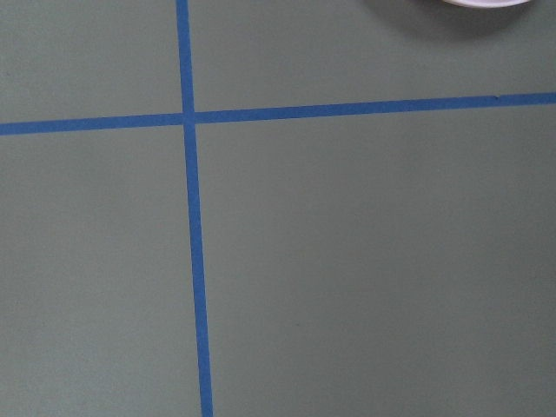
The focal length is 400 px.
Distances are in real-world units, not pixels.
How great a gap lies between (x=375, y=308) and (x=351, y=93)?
19.0 centimetres

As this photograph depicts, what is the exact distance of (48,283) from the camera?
35.0 cm

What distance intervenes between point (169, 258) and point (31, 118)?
6.64 inches

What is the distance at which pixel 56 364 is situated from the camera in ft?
1.16

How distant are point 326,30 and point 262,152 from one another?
118mm

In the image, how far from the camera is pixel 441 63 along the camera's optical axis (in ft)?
1.15

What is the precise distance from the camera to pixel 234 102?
34.8 centimetres

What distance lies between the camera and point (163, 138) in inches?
13.69

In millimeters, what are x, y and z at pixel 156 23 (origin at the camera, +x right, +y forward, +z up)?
(-104, 345, 160)

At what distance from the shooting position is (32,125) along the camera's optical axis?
0.34 metres

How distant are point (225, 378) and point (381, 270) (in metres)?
0.17

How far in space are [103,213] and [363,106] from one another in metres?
0.24

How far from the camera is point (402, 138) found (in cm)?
35.1

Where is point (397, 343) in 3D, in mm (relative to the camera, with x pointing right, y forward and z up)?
(106, 356, -118)

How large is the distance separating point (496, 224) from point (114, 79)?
1.167 feet

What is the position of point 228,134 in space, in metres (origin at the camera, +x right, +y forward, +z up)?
(-0.043, 0.348, 0.066)

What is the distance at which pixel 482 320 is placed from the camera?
357 millimetres

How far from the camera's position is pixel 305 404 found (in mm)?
357
